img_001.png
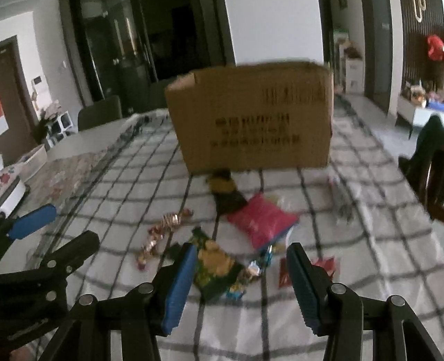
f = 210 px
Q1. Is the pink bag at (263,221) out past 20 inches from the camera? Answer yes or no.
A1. no

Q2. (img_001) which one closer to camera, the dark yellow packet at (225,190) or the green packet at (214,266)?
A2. The green packet is closer to the camera.

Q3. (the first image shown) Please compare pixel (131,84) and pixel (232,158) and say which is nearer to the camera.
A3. Pixel (232,158) is nearer.

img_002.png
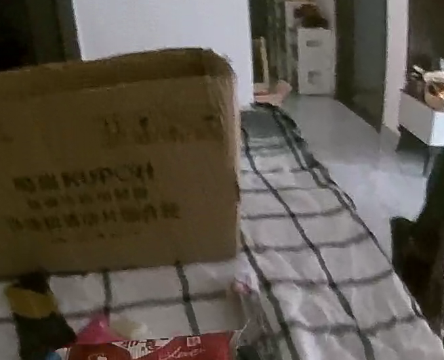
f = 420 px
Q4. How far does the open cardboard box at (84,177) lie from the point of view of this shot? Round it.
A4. Approximately 11 inches.

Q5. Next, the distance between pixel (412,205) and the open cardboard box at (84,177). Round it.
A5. Roughly 74 inches in a straight line.

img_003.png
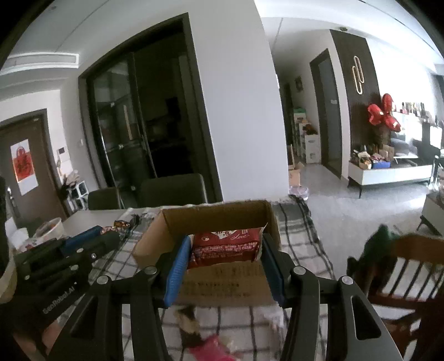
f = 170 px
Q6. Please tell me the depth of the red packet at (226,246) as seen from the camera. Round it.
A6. The camera is 4 inches from the red packet at (226,246).

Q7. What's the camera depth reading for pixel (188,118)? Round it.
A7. I'd estimate 59 inches.

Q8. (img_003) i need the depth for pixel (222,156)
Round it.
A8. The camera is 54 inches from pixel (222,156).

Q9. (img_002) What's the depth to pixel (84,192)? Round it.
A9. Pixel (84,192) sits about 11 inches away.

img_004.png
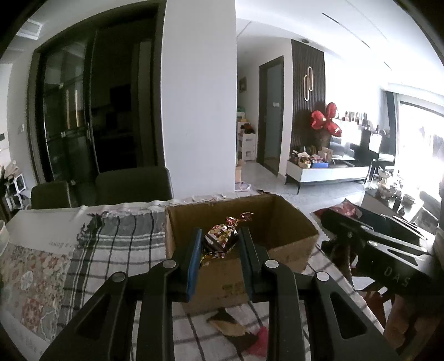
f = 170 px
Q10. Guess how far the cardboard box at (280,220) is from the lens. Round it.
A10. Looks like 13 inches.

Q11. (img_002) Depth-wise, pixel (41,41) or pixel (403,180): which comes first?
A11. Pixel (41,41), I think.

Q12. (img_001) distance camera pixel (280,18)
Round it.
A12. Looks like 40 inches.

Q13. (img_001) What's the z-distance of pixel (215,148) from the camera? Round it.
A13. Roughly 12 inches from the viewpoint.

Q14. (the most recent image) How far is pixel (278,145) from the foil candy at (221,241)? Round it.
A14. Roughly 117 inches in a straight line.

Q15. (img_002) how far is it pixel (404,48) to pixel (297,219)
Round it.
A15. 91 inches or so.

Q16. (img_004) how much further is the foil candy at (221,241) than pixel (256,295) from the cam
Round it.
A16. Depth difference is 2 inches.

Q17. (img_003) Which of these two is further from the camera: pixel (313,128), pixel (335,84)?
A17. Farther: pixel (313,128)

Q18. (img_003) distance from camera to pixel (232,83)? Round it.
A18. Somewhere near 44 inches.

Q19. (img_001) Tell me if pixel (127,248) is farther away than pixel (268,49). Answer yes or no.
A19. no

